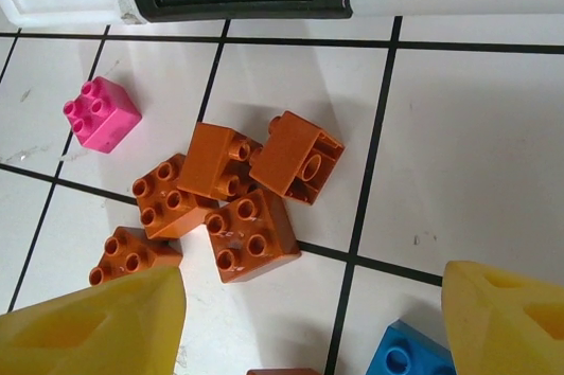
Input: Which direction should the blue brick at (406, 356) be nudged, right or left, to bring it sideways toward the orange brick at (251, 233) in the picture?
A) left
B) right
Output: A
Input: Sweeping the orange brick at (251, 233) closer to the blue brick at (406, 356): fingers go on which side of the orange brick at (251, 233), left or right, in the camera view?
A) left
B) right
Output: A
